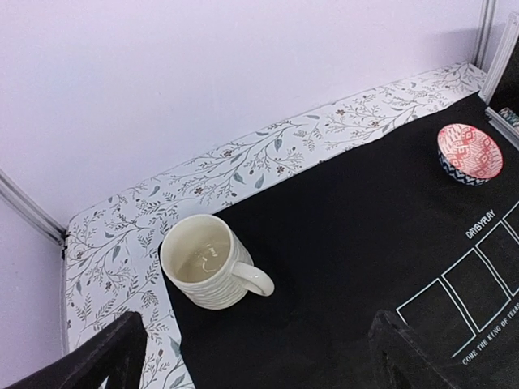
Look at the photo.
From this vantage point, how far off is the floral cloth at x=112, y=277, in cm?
39.0 centimetres from the camera.
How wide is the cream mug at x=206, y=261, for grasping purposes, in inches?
Just about 4.7 inches.
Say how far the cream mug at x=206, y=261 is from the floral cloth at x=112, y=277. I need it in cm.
Estimated: 17.5 centimetres.
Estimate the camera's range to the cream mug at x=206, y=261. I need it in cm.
It's 35.6 centimetres away.
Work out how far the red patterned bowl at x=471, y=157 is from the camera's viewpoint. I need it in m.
About 0.373 metres.
